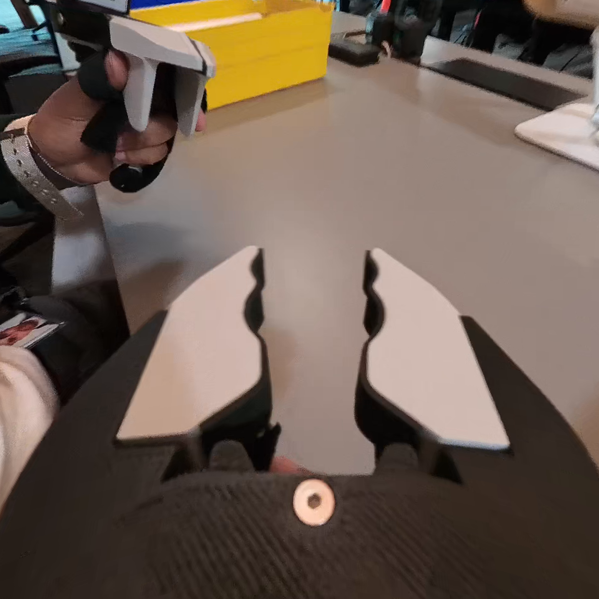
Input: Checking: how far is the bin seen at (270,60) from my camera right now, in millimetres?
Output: 484 millimetres
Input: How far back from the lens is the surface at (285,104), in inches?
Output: 19.5 inches
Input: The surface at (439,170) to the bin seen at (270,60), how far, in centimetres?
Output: 32.6 centimetres
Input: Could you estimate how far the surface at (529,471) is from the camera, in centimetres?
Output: 6.0 centimetres
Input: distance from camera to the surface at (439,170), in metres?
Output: 0.355 metres
